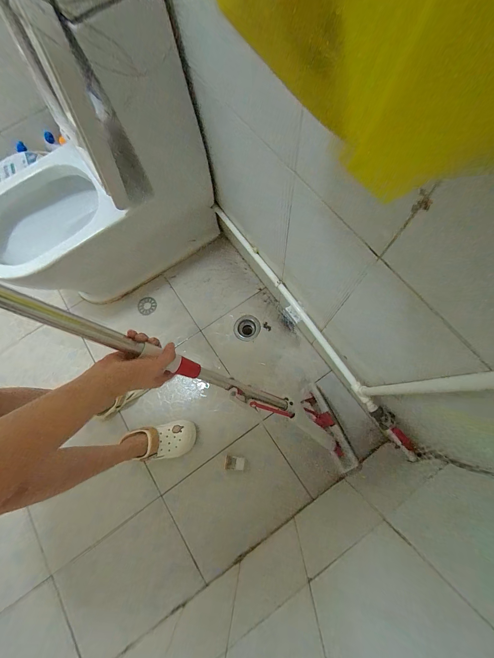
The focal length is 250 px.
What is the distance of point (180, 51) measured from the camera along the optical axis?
0.501 meters

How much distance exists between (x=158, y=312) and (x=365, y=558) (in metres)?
0.938

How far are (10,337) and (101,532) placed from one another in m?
1.076

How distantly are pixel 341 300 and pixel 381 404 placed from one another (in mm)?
315

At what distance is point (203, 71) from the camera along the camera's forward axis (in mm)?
473

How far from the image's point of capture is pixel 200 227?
38.53 inches

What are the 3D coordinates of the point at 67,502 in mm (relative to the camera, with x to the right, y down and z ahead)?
(-606, 587, 861)

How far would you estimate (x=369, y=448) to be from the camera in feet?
2.718

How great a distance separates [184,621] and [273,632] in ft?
1.453

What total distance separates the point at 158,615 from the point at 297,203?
1.183m

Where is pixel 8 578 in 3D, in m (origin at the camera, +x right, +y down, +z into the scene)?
(-0.769, 0.806, 0.821)

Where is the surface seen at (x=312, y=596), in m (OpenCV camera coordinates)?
(0.123, 0.502, 0.479)

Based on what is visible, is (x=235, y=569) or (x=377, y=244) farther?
(x=235, y=569)

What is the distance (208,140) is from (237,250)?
418mm

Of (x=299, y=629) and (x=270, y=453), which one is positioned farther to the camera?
(x=270, y=453)

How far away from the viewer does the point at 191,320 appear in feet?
3.325

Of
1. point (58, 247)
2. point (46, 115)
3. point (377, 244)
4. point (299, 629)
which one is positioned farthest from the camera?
point (46, 115)

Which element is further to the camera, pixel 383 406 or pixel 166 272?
pixel 166 272

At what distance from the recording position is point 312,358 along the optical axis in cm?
91.6

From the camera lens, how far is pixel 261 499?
80.9cm

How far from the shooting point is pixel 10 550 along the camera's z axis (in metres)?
0.837

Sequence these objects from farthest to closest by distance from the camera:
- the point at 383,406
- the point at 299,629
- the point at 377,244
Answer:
the point at 383,406, the point at 299,629, the point at 377,244

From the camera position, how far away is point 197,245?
102.8 centimetres
